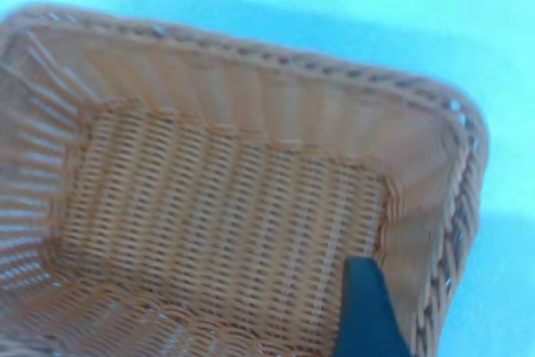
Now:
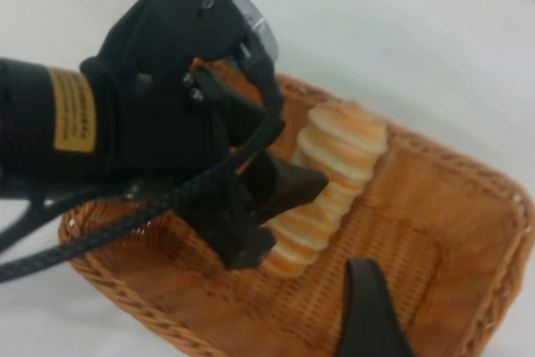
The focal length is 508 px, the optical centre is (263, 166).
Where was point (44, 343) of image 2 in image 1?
out of view
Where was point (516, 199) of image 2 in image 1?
[455, 106]
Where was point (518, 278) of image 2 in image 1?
[473, 211]
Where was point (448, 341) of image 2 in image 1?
[404, 308]
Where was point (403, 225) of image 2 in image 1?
[336, 164]
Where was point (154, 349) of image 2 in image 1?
out of view
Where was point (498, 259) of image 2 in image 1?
[445, 190]
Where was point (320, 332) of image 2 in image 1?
[266, 317]
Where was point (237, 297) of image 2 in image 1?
[161, 301]
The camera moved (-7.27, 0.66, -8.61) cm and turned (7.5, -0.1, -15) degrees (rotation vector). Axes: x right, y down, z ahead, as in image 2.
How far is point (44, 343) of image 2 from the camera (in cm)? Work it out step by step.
Match in image 1: out of view, so can't triangulate
Estimated depth ≈ 43.6 cm
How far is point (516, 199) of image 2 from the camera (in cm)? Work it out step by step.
Match in image 1: (455, 106)
Lens distortion: small
Without the rotation = (455, 106) rotated by (-7.5, 0.1, 15) degrees = (456, 224)
Parallax in x = 456 − 516 = -60 px
Pixels from centre = 456 − 263 = 193 px
Depth = (focal length × move right − pixels from centre × move ahead) / parallax = (508 × (-7.27) − 193 × (-8.61)) / (-60) = (-3693.16 − (-1661.73)) / (-60) = -2031.43 / (-60) = 33.9 cm
